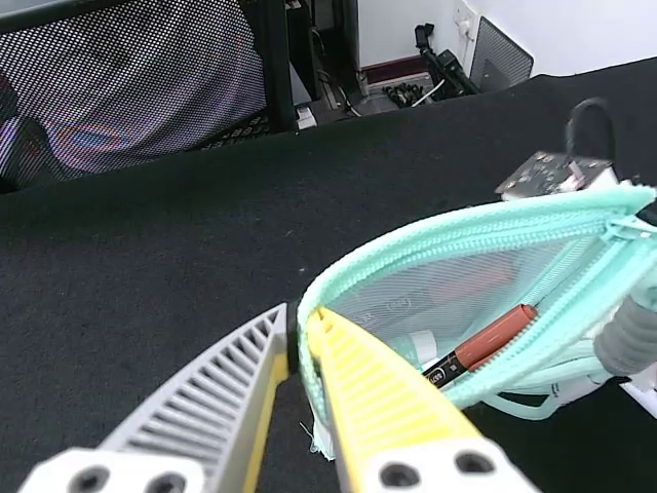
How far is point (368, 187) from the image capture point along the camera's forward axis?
406 millimetres

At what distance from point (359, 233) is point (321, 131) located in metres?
0.139

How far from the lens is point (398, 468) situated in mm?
78

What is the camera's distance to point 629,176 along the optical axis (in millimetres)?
362

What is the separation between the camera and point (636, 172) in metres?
0.362

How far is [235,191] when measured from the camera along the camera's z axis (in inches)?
17.66

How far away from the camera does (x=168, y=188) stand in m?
0.478

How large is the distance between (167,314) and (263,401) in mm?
294

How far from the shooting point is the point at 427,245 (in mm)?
147

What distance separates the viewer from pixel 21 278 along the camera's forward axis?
455 millimetres

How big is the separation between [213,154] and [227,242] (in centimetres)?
13.0

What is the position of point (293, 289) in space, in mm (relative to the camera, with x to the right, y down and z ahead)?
(-27, 21, 366)

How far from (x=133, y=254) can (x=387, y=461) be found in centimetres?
40.6

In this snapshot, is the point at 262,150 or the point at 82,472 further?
the point at 262,150

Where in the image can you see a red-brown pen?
(484, 345)

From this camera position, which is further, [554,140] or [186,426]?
[554,140]

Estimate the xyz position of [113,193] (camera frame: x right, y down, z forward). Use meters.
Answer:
(-0.227, -0.074, 0.494)

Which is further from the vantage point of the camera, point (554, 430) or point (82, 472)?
point (554, 430)
